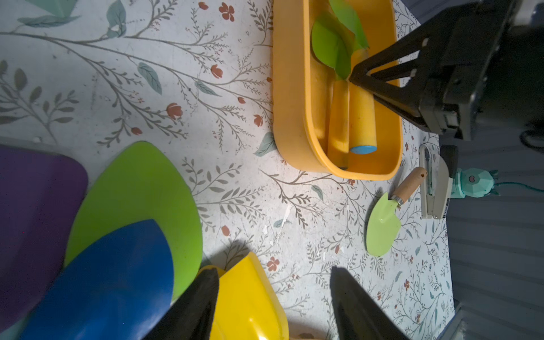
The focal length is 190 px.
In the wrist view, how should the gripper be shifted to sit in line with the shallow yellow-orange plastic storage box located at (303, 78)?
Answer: Right 1.0 in and up 3.2 in.
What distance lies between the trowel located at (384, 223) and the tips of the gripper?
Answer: 10.9 in.
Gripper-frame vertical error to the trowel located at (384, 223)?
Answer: Down 4.8 in.
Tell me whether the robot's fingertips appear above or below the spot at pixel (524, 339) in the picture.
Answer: Above.
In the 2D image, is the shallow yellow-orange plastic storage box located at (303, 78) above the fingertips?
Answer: Yes.
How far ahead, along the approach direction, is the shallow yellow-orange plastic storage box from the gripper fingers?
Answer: 4.0 in.
